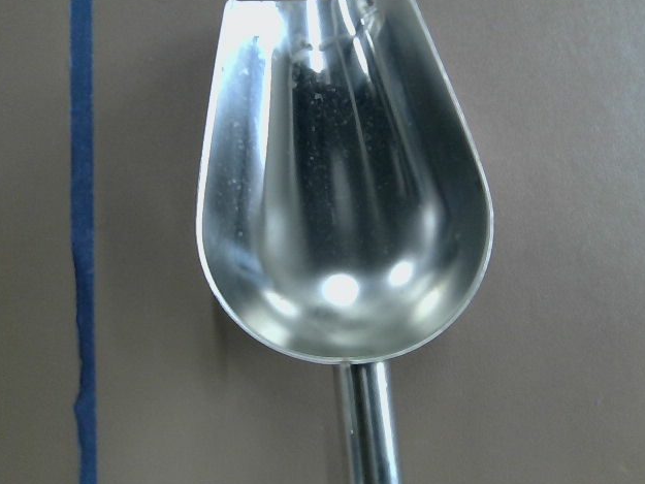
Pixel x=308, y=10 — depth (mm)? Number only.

202

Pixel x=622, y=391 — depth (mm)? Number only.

200

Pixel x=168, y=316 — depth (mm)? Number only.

202

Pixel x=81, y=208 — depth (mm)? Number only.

204

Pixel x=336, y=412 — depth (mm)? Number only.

199

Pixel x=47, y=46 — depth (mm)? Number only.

206

